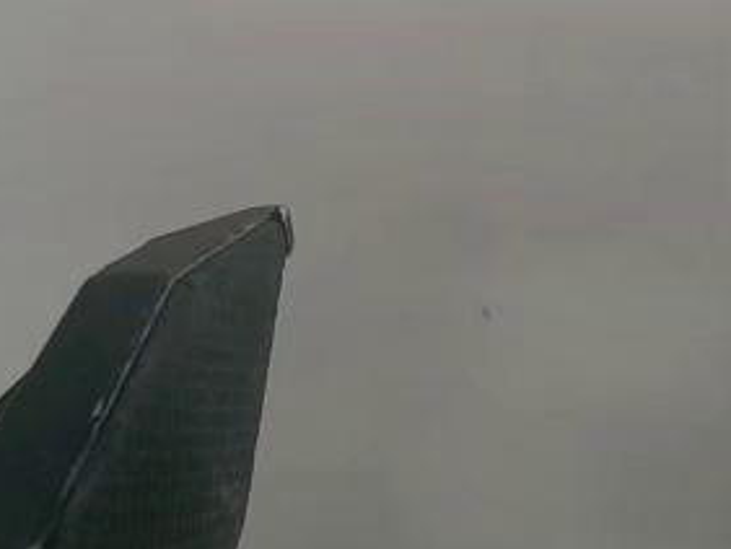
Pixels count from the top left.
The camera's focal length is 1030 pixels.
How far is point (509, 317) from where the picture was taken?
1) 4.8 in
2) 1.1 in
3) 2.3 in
1
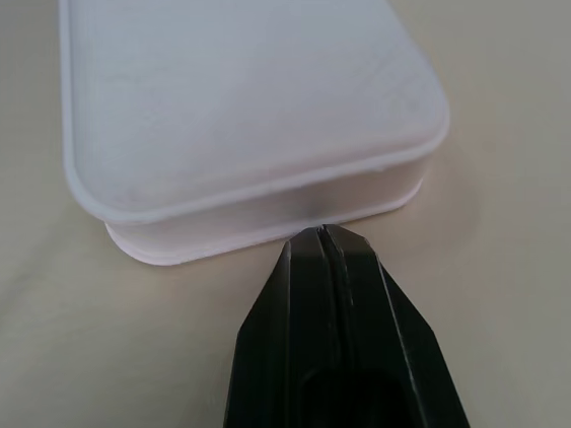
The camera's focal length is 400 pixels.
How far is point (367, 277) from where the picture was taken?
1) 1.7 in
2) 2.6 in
2
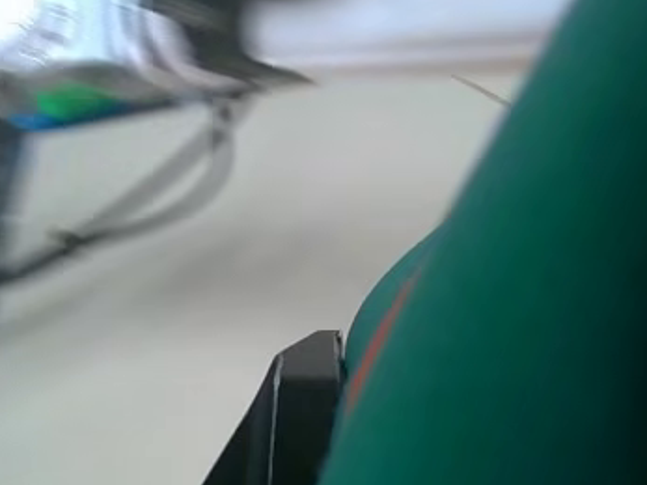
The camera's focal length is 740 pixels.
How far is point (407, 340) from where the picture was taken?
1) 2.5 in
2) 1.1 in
1
